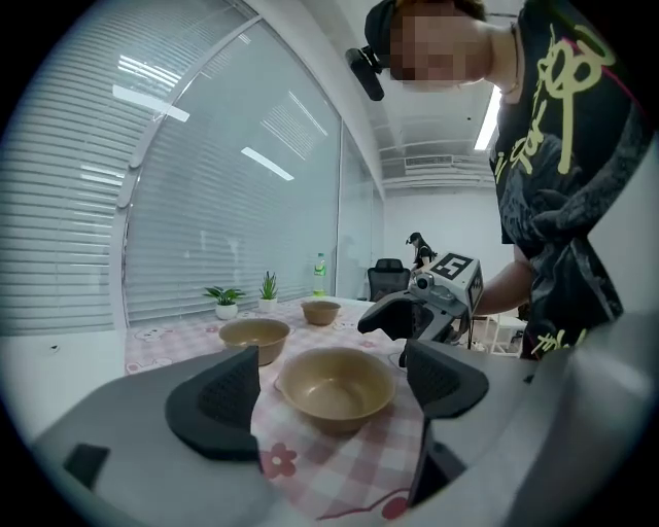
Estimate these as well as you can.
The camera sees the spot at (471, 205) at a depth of 100.1 in.
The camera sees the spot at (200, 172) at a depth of 13.3 in.
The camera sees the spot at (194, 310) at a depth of 14.0 in.
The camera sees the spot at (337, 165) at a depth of 43.5 in.
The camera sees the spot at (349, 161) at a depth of 52.0 in.
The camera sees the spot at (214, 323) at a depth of 13.2 in.
